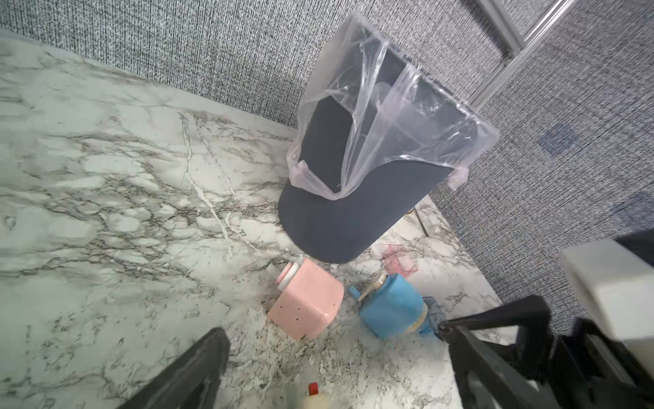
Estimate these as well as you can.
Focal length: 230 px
Which has more distance from the camera: point (128, 22) or point (150, 212)?
point (128, 22)
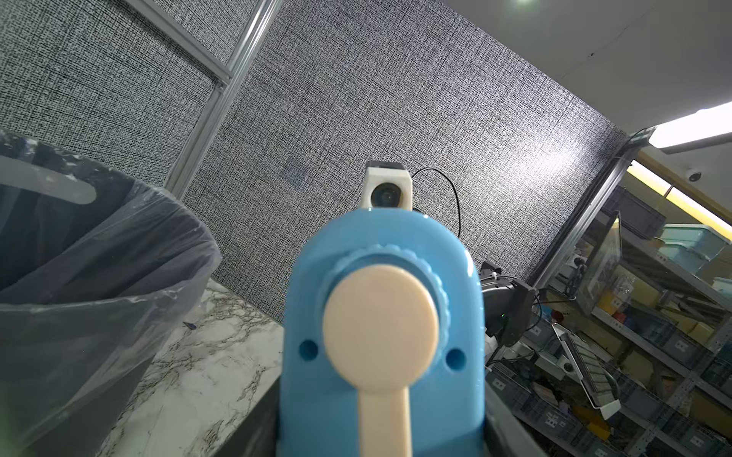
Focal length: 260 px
Which has more distance from the camera: point (502, 166) or point (111, 403)?
point (502, 166)
